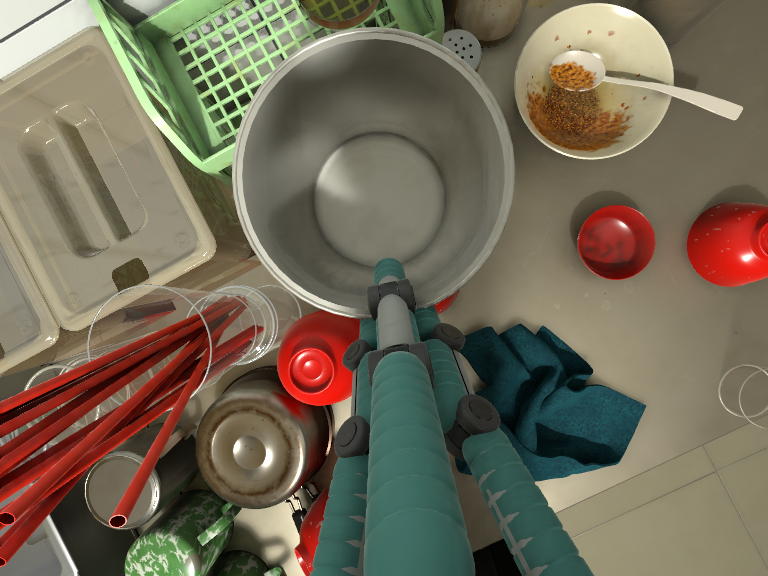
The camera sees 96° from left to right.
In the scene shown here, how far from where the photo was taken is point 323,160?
9.00 inches

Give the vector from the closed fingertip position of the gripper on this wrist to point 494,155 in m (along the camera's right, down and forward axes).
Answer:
(0.047, -0.071, -0.013)

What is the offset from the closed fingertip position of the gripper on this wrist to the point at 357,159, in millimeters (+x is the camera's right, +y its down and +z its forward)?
(-24, -95, 56)

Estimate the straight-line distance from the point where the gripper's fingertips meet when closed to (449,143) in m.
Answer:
0.100

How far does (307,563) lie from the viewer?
35.9 cm

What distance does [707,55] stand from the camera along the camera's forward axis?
42.8 centimetres

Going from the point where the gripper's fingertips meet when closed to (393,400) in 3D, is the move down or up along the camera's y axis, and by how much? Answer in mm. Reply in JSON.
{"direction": "down", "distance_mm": 17}

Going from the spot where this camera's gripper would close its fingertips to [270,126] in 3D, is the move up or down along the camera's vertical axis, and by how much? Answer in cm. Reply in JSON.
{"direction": "up", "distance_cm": 8.7}

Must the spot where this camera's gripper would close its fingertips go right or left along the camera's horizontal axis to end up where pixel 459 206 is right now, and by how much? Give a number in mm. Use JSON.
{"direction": "right", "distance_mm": 40}

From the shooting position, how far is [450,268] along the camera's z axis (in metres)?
0.175

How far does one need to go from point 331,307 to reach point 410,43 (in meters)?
0.126

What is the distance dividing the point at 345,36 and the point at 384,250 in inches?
4.80

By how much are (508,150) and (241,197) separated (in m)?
0.127

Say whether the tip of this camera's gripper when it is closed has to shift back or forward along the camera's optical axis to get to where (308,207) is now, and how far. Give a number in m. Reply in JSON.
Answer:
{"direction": "forward", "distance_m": 0.051}

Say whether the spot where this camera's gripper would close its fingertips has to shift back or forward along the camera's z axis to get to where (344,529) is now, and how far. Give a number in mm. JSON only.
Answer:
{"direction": "back", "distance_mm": 79}

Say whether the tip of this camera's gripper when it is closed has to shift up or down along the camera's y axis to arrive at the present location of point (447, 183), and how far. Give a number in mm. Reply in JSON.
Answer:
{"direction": "up", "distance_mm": 76}

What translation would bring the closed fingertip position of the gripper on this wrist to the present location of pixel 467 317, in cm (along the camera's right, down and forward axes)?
(10.4, 3.1, 27.4)

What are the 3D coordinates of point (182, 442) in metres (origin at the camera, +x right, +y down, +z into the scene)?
(-0.265, 0.203, 0.451)

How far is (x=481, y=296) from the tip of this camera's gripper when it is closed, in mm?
298

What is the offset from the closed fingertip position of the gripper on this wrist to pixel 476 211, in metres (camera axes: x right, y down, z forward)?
(0.043, -0.048, 0.005)
